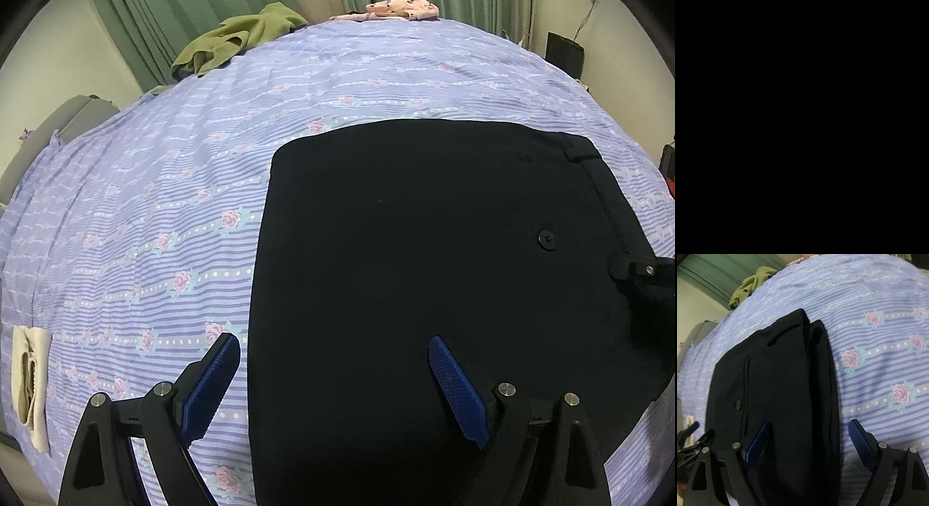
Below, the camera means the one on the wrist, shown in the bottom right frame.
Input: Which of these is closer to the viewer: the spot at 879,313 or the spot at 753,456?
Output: The spot at 753,456, by the look of it.
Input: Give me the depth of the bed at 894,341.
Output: Close to 4.0 inches.
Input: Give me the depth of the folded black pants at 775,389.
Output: It's roughly 5.0 inches from the lens.
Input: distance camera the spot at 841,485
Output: The spot at 841,485 sits about 3.0 inches away.
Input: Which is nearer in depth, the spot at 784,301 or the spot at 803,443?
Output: Looks like the spot at 803,443.
